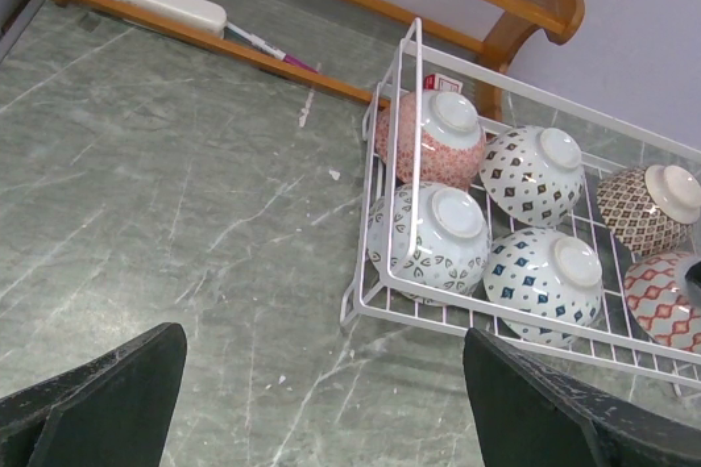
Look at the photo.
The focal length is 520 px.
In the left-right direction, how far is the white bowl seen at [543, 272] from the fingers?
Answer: Relative to the jaws, the side-to-side position of the white bowl seen at [543, 272] is 180 mm to the right.
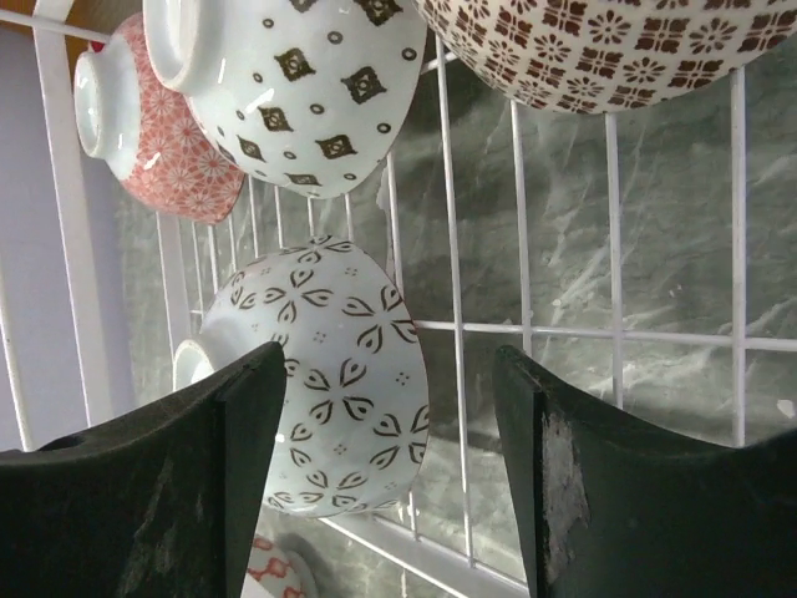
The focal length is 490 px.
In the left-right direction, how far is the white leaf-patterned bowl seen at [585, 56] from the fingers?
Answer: Relative to the jaws, the side-to-side position of the white leaf-patterned bowl seen at [585, 56] is 38 mm to the right.
